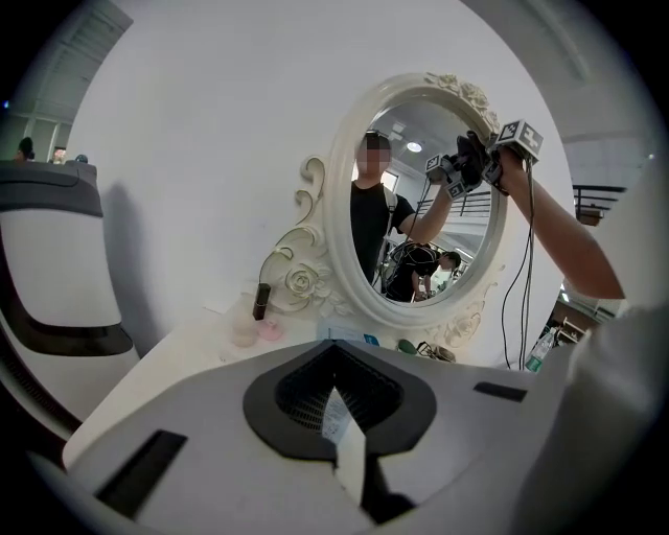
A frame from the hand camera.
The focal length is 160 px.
the point at [285, 236] distance from lens: 28.5 cm.
sensor-to-point at [254, 268] distance: 32.3 cm.
viewer distance to the point at [192, 310]: 32.5 cm.
the point at [232, 147] distance from the point at [447, 321]: 67.0 cm.
distance from camera to the point at [230, 240]: 30.1 cm.
camera range to the point at [447, 321]: 37.6 cm.
true distance the point at [245, 169] to the point at [230, 240]: 14.9 cm.
